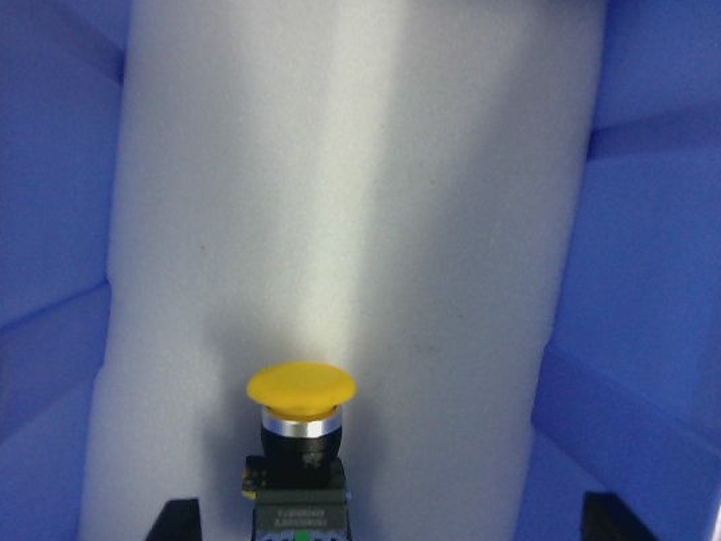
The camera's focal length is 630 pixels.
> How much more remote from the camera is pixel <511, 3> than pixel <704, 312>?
around 6.3 cm
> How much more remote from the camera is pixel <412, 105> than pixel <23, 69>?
around 8.8 cm
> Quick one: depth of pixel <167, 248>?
around 23.5 cm
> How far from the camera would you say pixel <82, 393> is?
around 22.5 cm
